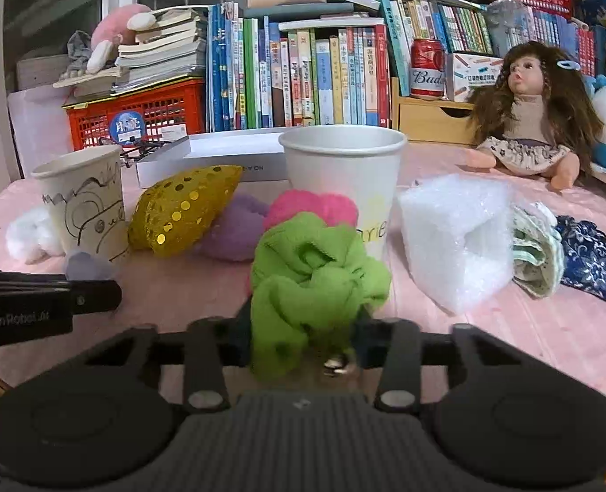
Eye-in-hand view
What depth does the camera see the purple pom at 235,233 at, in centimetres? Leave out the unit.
22.5
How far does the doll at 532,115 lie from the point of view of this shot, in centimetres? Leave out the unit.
38.0
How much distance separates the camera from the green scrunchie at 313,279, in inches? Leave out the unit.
4.6
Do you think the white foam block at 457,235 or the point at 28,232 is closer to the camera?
white foam block at 457,235
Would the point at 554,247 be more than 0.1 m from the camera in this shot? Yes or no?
yes
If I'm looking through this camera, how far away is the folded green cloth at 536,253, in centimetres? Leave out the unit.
15.9
